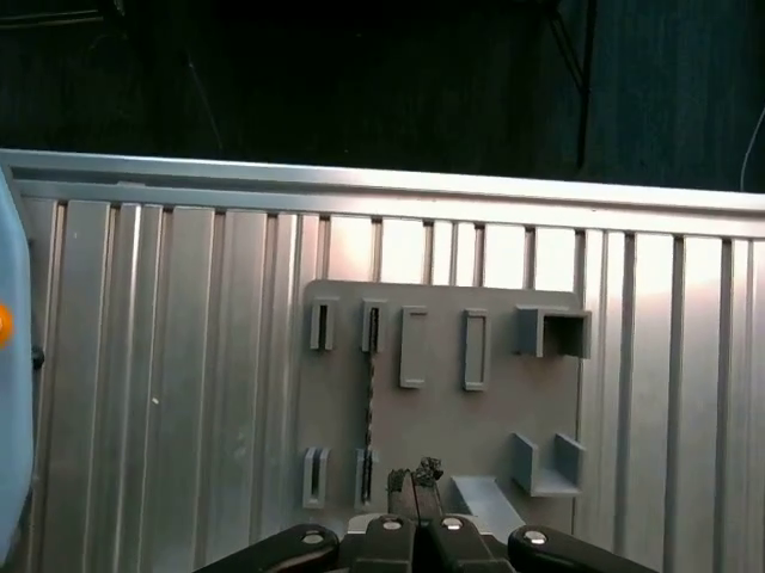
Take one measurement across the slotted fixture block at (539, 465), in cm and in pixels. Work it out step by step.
True span ≈ 4.9 cm
Edge pixels: (512, 465), (582, 465)
Apparent span = 582 - 512 = 70 px
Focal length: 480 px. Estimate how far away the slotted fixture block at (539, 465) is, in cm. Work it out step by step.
Depth = focal length × true span / apparent span = 480 × 4.9 / 70 = 33.6 cm
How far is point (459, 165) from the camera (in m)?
1.175
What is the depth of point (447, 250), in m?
0.365
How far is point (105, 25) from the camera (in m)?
1.163
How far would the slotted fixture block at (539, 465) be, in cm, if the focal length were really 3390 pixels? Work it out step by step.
Depth = focal length × true span / apparent span = 3390 × 4.9 / 70 = 237.3 cm
